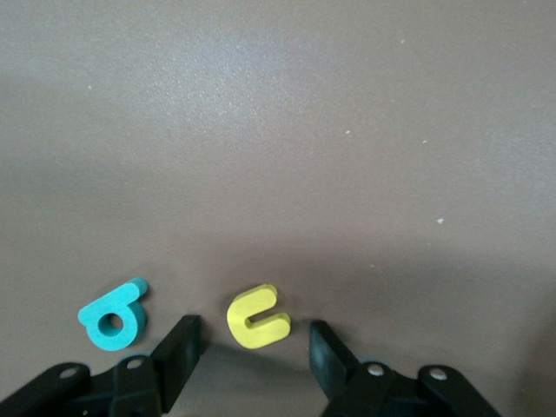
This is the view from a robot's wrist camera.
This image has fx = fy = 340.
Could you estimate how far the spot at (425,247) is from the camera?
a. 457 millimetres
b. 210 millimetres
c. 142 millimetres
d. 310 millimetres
c.
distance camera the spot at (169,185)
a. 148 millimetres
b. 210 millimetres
a.
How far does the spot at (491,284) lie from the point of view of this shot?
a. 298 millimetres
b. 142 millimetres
b.
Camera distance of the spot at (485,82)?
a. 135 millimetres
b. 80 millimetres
a.
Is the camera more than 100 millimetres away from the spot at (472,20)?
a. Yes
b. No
a.
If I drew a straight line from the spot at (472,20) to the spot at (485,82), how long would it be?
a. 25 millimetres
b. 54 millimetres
a.
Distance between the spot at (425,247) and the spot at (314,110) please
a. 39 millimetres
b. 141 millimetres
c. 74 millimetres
c.
